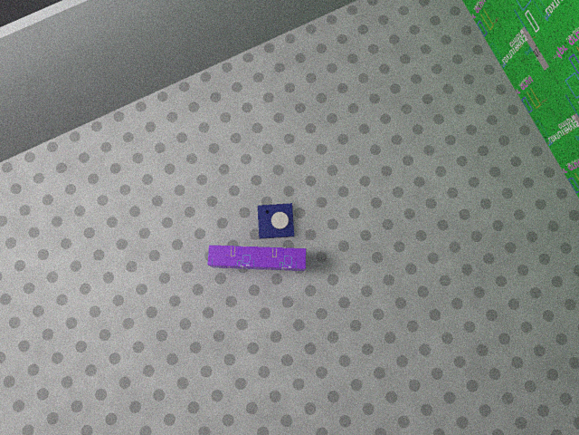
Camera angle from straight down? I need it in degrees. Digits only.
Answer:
9
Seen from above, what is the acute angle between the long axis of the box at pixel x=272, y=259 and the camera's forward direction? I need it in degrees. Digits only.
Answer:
88
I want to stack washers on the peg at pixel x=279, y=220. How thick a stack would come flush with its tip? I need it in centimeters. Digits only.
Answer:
0.8
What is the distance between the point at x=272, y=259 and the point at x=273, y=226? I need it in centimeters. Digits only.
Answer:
9.2
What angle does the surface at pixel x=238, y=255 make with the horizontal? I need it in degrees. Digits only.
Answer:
0
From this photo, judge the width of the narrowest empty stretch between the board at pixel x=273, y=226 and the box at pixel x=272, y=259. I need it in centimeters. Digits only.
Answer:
2.4
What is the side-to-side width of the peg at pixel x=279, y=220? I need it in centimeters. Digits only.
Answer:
3.4
